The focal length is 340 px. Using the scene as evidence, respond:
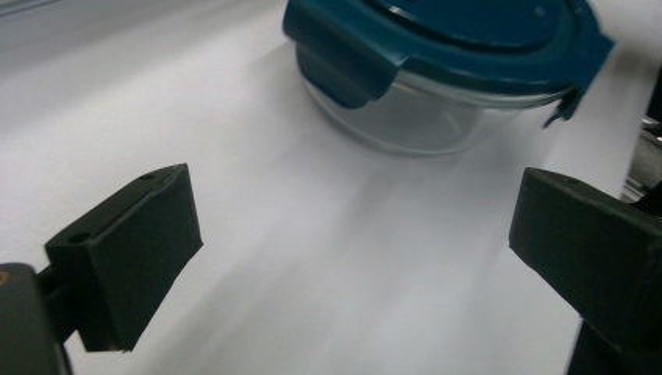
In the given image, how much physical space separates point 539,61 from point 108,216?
14.4 centimetres

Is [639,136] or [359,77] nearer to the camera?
[359,77]

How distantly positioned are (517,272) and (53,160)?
0.21 metres

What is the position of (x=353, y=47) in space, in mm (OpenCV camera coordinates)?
(8, -47, 115)

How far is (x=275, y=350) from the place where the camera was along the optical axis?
0.12m

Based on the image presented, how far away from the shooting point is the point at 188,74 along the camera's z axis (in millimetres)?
179

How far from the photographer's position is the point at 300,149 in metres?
0.17

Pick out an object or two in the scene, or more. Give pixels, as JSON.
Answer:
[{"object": "clear glass wall", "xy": [406, 124]}]

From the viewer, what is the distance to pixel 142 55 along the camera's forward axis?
18.0 cm

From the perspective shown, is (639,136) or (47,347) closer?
(47,347)

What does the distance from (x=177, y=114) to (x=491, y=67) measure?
0.14 metres

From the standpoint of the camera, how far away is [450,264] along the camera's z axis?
15.1 centimetres

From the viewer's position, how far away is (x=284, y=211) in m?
0.15

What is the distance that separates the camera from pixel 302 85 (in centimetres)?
19.2

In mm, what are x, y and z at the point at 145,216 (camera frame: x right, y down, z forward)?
(-39, 6, 70)

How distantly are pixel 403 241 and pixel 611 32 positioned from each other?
0.32 metres

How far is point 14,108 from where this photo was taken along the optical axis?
5.83 inches

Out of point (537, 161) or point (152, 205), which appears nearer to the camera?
point (152, 205)
